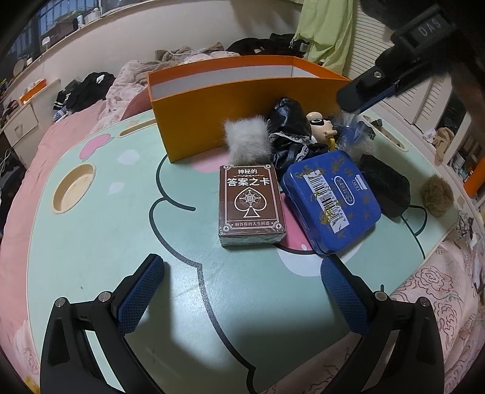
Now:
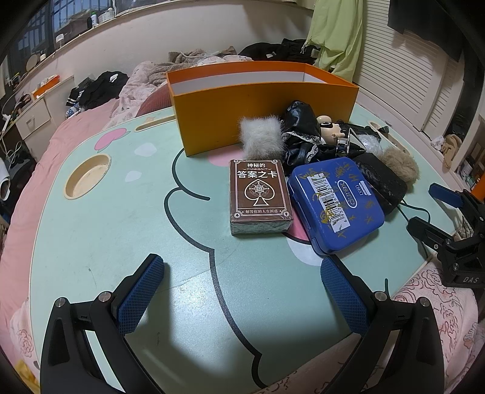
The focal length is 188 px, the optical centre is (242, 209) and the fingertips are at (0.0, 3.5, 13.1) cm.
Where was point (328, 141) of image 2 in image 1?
[320, 140]
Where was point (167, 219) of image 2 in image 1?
[153, 233]
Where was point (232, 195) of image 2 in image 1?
[221, 206]
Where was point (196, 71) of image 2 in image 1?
[180, 70]
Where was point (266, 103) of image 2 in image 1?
[253, 102]
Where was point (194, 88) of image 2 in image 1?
[177, 89]
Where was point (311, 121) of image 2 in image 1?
[299, 120]
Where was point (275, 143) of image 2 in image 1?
[262, 146]
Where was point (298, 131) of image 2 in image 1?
[286, 132]
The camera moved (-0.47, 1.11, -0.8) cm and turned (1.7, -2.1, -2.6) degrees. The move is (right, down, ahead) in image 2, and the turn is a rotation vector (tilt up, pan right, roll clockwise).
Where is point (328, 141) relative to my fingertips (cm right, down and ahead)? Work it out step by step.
Same point in image 1: (320, 140)
Lens distortion: too large to triangulate
Depth ≈ 16.4 cm
Right of the camera ≈ 8.5 cm
Down from the camera ≈ -6.7 cm
Offset = (right, down, depth) - fingertips = (8.5, -6.7, 16.4) - (0.0, 3.5, 13.1) = (8.5, -10.2, 3.3) cm
Between the fingers? no
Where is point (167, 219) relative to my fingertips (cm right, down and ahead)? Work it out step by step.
Same point in image 1: (153, 233)
Lens distortion: too large to triangulate
Depth ≈ 14.1 cm
Right of the camera ≈ -6.0 cm
Down from the camera ≈ 0.8 cm
Offset = (right, down, depth) - fingertips = (-6.0, 0.8, 14.1) - (0.0, 3.5, 13.1) = (-6.0, -2.7, 1.0) cm
Between the fingers? no
